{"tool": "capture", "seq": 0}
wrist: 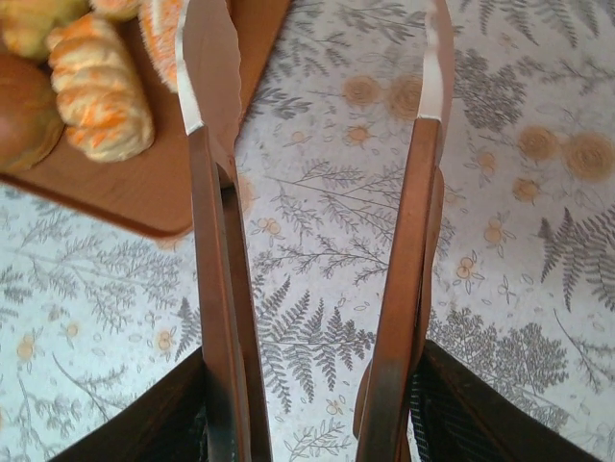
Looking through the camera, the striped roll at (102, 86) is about 27.4 cm away.
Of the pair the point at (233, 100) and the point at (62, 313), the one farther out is the point at (62, 313).
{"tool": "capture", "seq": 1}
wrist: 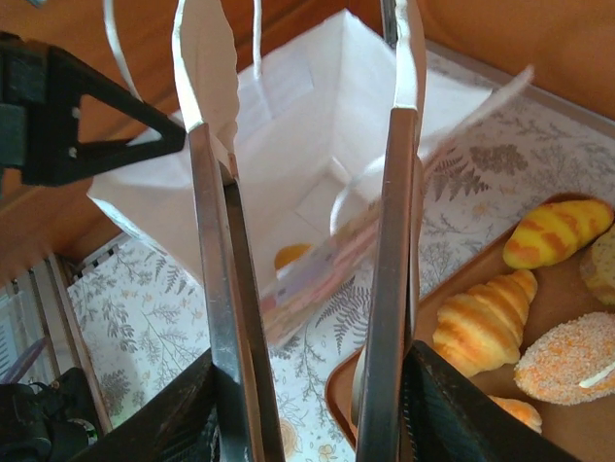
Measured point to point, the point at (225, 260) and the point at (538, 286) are 41.5 cm apart.
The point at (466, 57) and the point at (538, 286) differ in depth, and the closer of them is the point at (538, 286).
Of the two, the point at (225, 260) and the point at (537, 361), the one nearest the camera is the point at (225, 260).
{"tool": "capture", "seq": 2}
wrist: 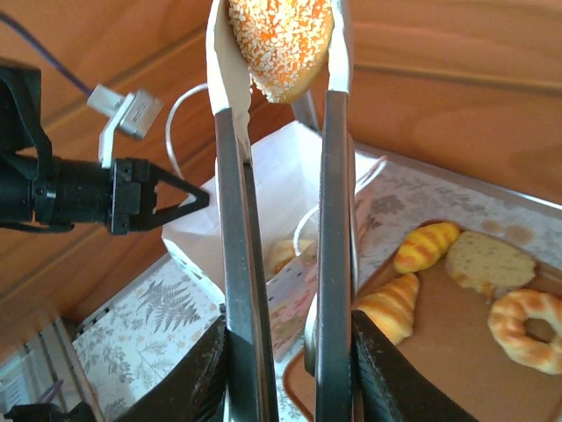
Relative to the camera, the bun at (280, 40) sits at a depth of 13.0 cm.
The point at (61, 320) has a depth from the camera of 69.1 cm.
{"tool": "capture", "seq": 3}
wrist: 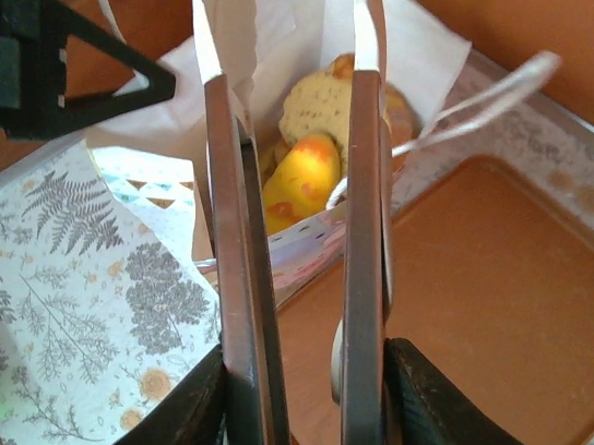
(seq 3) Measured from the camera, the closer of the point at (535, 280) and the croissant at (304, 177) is the croissant at (304, 177).
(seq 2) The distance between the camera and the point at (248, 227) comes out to 9.0 cm.
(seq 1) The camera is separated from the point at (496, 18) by 55.5 cm.
